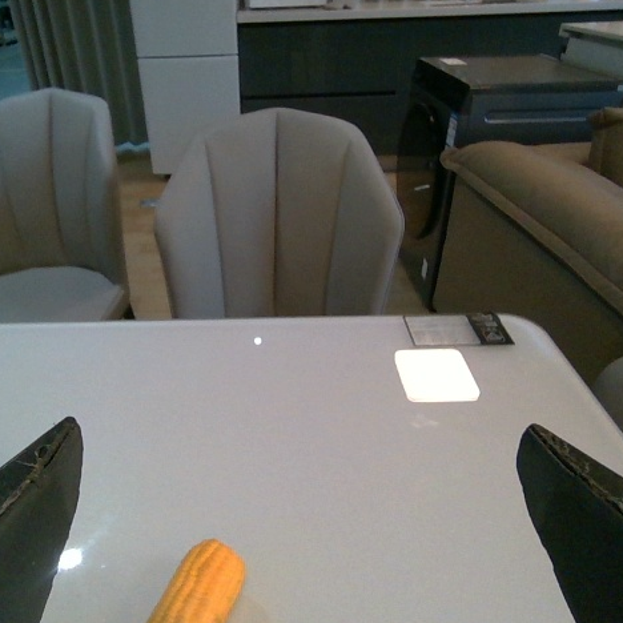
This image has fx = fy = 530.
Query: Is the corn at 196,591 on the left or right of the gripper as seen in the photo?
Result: left
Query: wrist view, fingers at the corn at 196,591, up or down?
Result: down
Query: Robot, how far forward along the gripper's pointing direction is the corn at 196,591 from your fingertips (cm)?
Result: 15.0
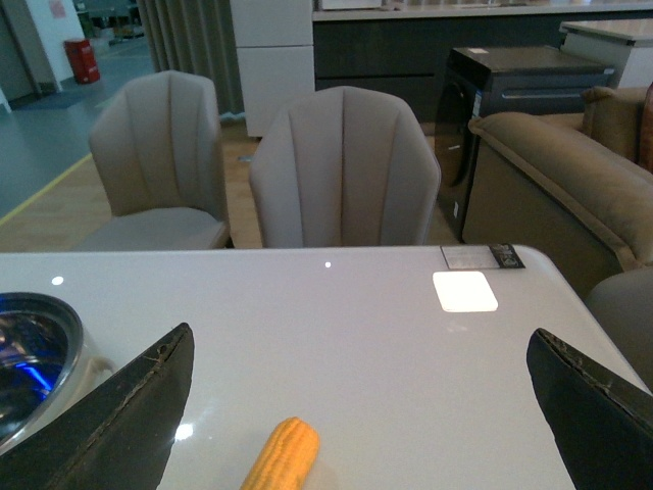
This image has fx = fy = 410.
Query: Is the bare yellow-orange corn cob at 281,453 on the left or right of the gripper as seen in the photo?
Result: left
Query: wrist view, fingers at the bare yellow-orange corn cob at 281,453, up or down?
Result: down
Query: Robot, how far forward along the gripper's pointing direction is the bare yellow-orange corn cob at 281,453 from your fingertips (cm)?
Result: 15.3
